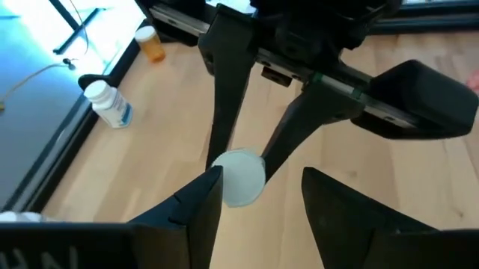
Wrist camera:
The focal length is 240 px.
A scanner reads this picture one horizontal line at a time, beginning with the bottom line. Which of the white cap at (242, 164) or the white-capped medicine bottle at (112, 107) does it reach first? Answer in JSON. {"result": "the white cap"}
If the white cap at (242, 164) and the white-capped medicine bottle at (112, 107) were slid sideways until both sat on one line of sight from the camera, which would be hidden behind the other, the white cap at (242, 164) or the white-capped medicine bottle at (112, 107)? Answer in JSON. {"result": "the white-capped medicine bottle"}
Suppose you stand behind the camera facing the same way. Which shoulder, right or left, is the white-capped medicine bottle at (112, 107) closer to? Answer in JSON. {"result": "left"}
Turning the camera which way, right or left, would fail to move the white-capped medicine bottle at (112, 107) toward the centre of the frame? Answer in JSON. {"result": "right"}
